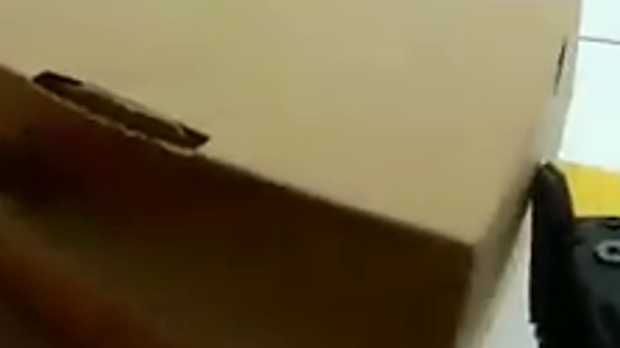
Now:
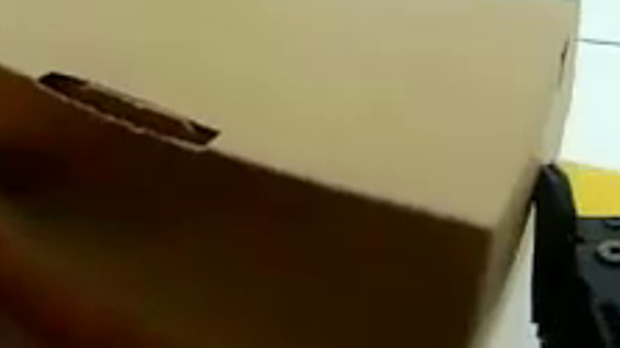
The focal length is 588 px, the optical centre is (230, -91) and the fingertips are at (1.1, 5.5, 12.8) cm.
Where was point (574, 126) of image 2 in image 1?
[574, 125]
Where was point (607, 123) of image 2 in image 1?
[610, 121]
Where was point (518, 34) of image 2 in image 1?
[518, 31]
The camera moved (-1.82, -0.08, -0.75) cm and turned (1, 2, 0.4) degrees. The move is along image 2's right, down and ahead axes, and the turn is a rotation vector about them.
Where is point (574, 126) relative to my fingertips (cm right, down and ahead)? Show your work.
In image 1: (574, 125)
Lens distortion: too large to triangulate
Depth: about 26.8 cm
Right of the camera: about 19.0 cm
Down from the camera: about 12.0 cm
Offset = (right, down, depth) - fingertips = (19.0, 12.0, 26.8) - (1.1, 5.5, 12.8) = (17.9, 6.5, 14.0) cm
Between the fingers? no
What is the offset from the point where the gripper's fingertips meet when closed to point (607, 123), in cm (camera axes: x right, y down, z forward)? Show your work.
In image 1: (610, 121)
Lens distortion: too large to triangulate
Depth: about 26.5 cm
Right of the camera: about 21.3 cm
Down from the camera: about 12.1 cm
Offset = (right, down, depth) - fingertips = (21.3, 12.1, 26.5) - (1.1, 5.5, 12.8) = (20.2, 6.6, 13.7) cm
Between the fingers? no
